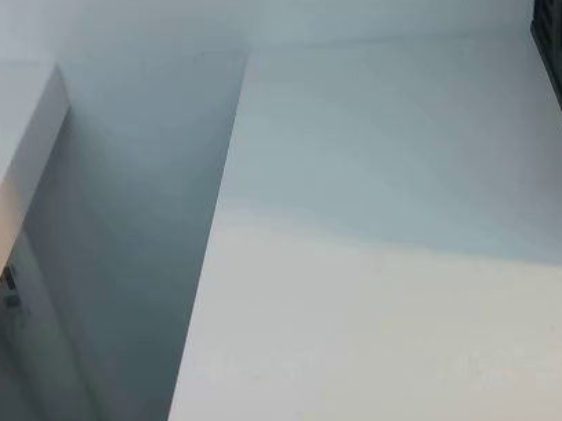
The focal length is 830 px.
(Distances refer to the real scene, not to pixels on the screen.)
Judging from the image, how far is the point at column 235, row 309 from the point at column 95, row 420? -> 42.0 cm.
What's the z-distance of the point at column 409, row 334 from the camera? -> 36.0 cm.
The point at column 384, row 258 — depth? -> 40.6 cm.
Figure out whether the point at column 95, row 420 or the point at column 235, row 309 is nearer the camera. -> The point at column 235, row 309.
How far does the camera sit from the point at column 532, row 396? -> 32.4 cm.
